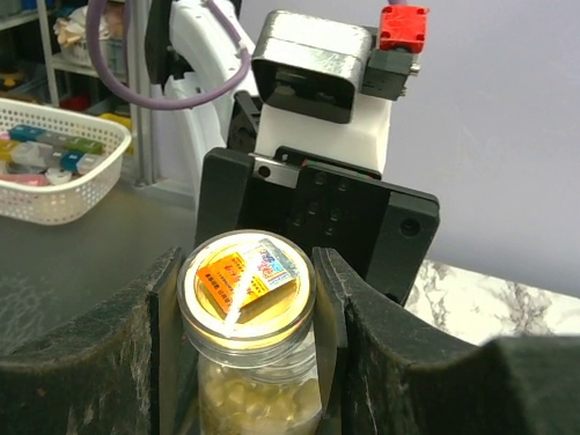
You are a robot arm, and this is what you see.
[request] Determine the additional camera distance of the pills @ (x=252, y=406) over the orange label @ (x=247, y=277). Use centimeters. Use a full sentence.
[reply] The extra depth of the pills @ (x=252, y=406) over the orange label @ (x=247, y=277) is 2.9 centimetres.
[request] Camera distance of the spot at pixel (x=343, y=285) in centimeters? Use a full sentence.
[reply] Measured from the camera, the spot at pixel (x=343, y=285) is 10.8 centimetres away.
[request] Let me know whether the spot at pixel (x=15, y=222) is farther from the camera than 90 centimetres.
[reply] no
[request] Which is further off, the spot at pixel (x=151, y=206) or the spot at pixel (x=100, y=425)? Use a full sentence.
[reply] As for the spot at pixel (x=151, y=206) and the spot at pixel (x=100, y=425), the farther away is the spot at pixel (x=151, y=206).
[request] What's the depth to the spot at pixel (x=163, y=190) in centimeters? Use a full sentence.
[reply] The z-distance from the camera to the spot at pixel (x=163, y=190) is 79.8 centimetres.
